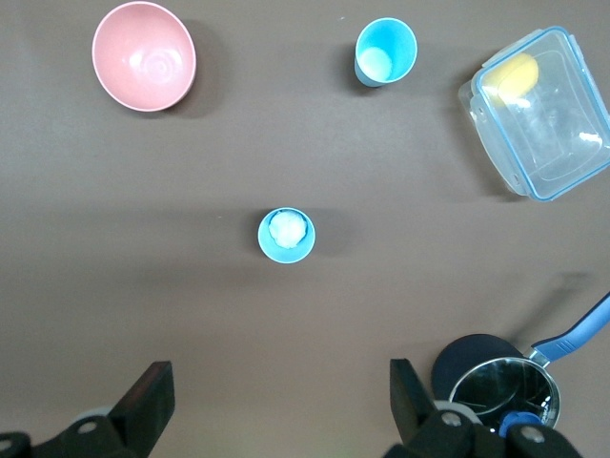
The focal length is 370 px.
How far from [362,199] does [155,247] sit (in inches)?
13.02

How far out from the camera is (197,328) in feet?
1.975

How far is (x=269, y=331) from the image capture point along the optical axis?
0.605 meters

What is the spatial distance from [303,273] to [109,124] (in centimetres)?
36.7

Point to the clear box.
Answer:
(545, 116)

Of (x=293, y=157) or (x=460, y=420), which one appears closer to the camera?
(x=460, y=420)

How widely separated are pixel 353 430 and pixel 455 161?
0.486m

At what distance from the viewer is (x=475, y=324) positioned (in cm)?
61.0

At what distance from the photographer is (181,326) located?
60.1 centimetres

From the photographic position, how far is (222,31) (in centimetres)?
51.9

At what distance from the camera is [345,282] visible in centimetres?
59.2

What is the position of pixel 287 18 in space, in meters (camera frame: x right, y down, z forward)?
(-0.028, -0.300, 0.518)

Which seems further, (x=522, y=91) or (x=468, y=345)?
(x=468, y=345)

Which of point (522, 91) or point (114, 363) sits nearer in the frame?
point (522, 91)

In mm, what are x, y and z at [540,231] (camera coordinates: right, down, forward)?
(371, 1, 582)

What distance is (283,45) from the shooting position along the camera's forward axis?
524 millimetres

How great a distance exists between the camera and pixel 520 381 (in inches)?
22.51

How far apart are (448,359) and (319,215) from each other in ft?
1.018
